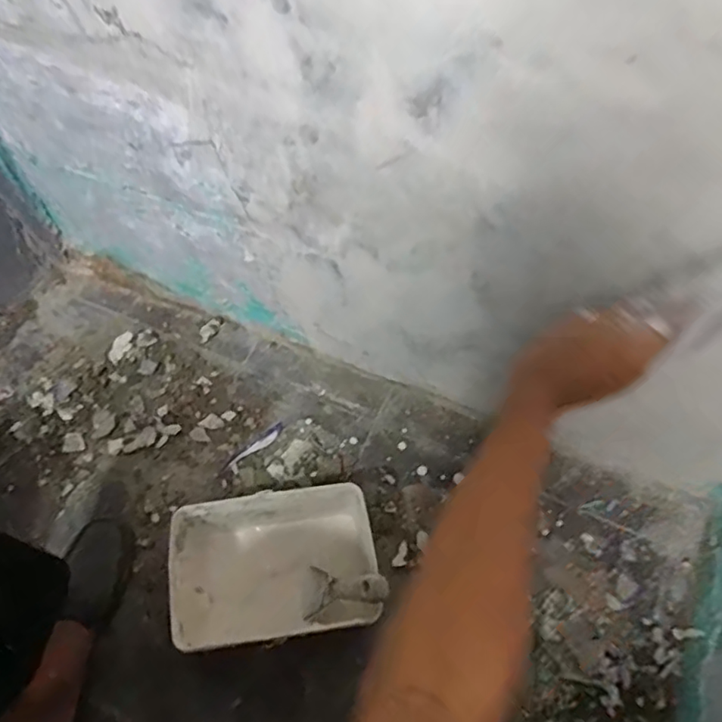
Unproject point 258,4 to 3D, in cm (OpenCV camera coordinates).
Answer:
(-8.9, -31.1, 48.5)

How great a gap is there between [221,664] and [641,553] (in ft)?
1.96

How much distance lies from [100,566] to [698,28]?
851 millimetres

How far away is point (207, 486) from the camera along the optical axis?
2.754 feet

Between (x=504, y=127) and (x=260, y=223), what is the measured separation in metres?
0.36

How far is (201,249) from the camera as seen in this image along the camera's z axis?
853mm

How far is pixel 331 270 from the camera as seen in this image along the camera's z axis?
764 mm

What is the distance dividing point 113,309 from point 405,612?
852 millimetres

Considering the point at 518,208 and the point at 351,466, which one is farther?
the point at 351,466

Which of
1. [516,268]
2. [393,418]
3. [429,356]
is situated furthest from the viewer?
[393,418]

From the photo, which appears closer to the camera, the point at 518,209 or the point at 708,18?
the point at 708,18

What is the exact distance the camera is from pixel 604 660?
0.71 metres

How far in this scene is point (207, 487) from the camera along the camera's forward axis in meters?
0.84

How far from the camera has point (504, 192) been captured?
544 mm

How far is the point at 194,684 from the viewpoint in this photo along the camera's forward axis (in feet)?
2.30

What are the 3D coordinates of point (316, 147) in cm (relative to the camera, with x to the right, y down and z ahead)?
(-4.7, -22.4, 58.5)

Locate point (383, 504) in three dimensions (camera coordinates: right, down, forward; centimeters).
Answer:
(3.3, 21.1, 81.9)

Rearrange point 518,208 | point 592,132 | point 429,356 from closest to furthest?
point 592,132, point 518,208, point 429,356

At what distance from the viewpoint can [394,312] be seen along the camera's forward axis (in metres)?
0.77

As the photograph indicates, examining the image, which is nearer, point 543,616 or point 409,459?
point 543,616

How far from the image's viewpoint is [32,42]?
0.64 m

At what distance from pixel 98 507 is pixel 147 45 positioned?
24.41 inches

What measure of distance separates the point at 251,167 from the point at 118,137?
0.693ft
